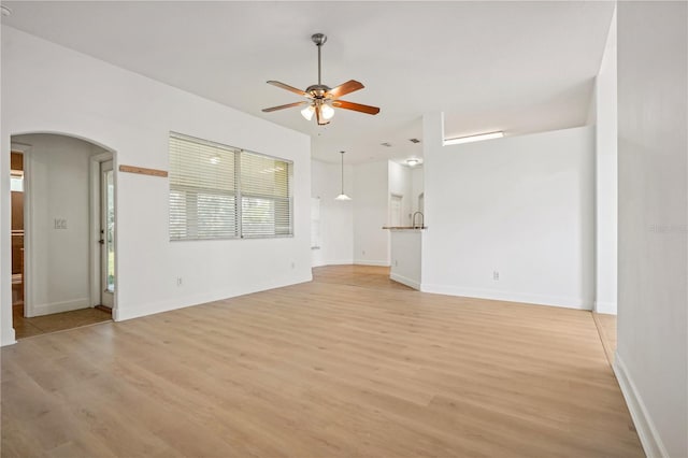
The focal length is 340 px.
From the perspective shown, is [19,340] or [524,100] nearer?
[19,340]

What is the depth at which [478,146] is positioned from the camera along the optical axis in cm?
541

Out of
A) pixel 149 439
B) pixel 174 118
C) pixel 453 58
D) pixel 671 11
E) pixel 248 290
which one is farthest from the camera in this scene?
pixel 248 290

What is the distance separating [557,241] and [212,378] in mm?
4770

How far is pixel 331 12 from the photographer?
10.0 feet

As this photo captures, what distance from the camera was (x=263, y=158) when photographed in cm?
618

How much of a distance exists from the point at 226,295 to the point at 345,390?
143 inches

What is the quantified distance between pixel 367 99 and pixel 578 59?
2670 mm

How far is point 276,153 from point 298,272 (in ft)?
7.82

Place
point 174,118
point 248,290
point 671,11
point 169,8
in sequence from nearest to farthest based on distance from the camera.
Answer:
point 671,11
point 169,8
point 174,118
point 248,290

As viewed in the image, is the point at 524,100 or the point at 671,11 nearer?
the point at 671,11

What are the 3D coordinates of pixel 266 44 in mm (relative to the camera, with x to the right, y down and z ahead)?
(-829, -1962, 3586)

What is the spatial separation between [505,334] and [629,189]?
194 centimetres

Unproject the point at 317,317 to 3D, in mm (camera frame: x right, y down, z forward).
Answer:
(-325, 1096, 4164)

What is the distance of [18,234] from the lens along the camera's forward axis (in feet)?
21.7

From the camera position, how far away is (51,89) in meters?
3.53

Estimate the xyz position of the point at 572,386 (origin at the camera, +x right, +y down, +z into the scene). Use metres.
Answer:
(1.56, 1.08, 2.31)

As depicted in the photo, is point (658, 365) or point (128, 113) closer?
point (658, 365)

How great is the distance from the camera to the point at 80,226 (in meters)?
4.74

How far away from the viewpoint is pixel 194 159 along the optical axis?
16.4ft

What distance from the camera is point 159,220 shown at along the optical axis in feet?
14.8

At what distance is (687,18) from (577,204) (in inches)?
160

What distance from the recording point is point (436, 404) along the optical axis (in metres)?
2.07
